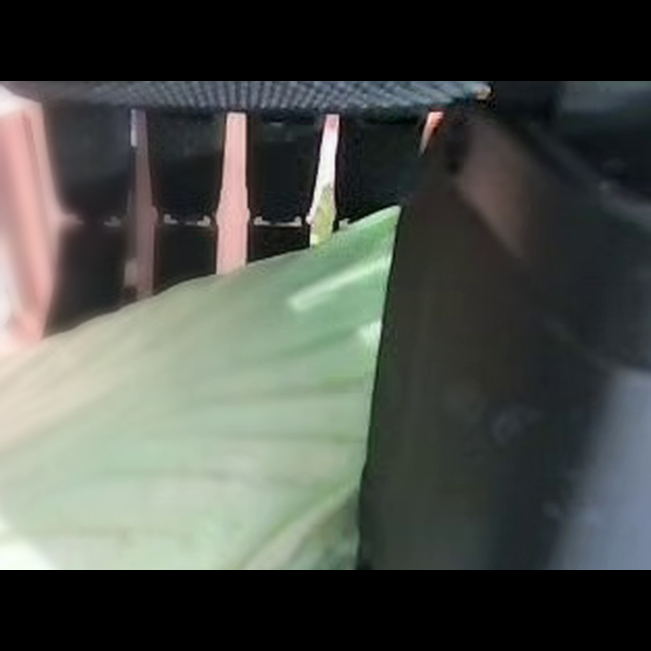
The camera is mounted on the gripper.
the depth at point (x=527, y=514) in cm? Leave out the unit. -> 6.4
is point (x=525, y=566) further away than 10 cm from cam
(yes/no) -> No.
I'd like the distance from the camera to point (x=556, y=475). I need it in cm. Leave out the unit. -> 6.2
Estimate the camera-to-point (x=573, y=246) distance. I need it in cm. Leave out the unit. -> 5.7
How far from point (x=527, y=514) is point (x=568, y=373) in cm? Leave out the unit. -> 1.5
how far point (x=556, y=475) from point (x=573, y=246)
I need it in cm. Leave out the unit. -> 2.1
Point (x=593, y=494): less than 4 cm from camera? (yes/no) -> No.
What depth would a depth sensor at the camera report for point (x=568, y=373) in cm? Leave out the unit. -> 5.9
